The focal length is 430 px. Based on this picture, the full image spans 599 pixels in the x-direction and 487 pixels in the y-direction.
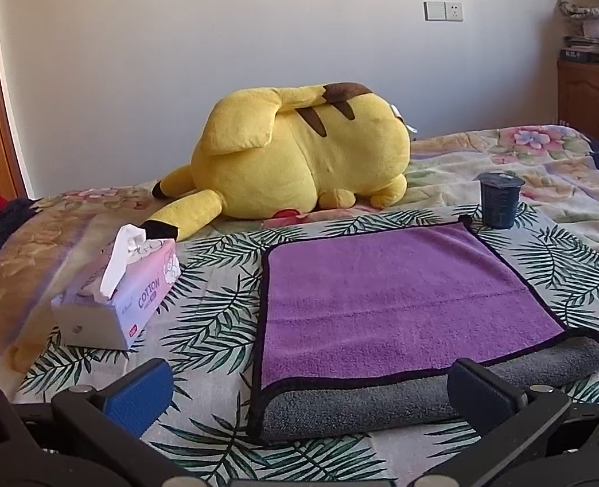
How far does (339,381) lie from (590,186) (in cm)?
73.9

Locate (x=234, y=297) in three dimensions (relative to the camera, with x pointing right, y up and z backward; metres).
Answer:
(-0.070, -0.058, -0.456)

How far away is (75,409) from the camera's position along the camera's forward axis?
0.081 meters

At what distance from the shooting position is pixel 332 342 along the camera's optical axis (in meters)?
0.361

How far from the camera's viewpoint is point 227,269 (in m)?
0.514

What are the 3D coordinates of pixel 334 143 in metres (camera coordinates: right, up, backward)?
(0.056, 0.166, -0.691)

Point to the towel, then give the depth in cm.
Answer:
(401, 301), 40.5 cm

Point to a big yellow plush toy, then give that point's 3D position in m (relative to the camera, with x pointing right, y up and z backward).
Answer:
[303, 152], at (0.007, 0.150, -0.692)

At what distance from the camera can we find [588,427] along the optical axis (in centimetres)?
7.6

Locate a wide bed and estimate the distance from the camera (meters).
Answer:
[596, 186], 0.708 meters

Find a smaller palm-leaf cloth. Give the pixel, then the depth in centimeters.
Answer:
[218, 314], 42.7 centimeters

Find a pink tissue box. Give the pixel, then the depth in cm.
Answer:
(120, 295), 37.5 cm

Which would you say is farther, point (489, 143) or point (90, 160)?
point (90, 160)

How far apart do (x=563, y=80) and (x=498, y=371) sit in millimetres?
1842

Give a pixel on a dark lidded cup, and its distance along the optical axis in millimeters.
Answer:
(500, 201), 526 millimeters

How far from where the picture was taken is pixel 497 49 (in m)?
1.547

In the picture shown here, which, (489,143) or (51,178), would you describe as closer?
(489,143)

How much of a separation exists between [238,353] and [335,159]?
423 millimetres

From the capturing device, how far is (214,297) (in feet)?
1.509

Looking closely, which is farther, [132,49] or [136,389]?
[132,49]

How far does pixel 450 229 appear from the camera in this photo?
0.542m

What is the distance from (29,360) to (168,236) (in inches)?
10.86

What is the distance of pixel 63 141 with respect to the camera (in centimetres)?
159.9
